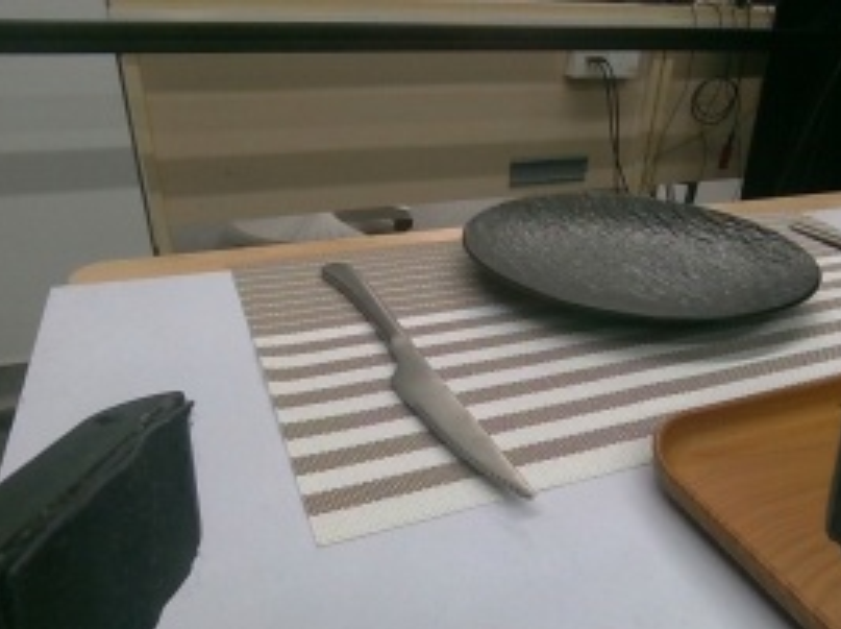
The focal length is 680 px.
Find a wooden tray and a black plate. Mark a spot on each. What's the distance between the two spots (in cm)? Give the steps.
Wooden tray: pixel (742, 452), depth ≈ 26.0 cm
Black plate: pixel (617, 255), depth ≈ 42.6 cm
Gap in the image plane ≈ 10.5 cm
Depth gap = 42.6 − 26.0 = 16.6 cm
Total distance = √(gap in the image plane² + depth gap²) = √(10.5² + 16.6²) = 19.6 cm
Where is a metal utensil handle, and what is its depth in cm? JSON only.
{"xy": [336, 273], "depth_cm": 39.7}
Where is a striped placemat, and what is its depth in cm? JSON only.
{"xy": [567, 380], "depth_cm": 31.0}
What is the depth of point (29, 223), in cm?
124.6
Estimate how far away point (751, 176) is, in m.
1.508
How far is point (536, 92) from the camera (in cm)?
150.0
